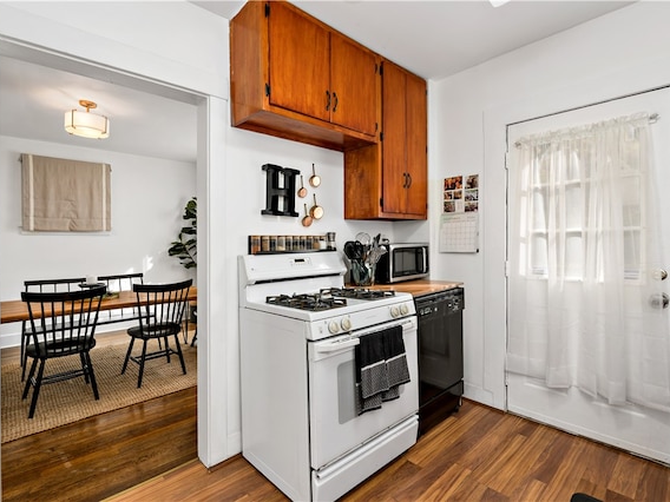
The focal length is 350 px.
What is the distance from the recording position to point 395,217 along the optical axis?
283 centimetres

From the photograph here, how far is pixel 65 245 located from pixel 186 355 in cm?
251

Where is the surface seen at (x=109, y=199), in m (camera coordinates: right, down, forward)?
(-3.40, -0.77, 5.17)

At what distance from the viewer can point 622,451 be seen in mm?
2237

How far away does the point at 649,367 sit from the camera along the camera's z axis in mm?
2124

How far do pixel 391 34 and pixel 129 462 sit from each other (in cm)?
321

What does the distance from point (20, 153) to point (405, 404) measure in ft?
18.4

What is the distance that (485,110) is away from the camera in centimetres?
283

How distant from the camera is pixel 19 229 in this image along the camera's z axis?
4507mm

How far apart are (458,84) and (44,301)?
3741mm

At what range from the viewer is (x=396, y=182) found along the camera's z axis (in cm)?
279

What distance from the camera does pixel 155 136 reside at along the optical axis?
4.51m

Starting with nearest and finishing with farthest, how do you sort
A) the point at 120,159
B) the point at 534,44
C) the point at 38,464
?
the point at 38,464 → the point at 534,44 → the point at 120,159

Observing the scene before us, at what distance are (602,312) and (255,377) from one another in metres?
2.19

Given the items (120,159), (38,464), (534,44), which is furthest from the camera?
(120,159)

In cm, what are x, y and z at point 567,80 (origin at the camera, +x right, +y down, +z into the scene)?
(156, -114, 242)

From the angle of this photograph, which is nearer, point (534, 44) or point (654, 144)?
point (654, 144)

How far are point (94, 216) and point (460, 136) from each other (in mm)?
5005

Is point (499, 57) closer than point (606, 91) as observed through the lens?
No

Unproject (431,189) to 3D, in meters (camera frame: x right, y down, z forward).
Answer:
(0.85, -0.55, 3.15)

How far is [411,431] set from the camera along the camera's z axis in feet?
7.25

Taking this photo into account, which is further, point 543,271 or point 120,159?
point 120,159

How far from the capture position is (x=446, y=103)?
10.2 ft
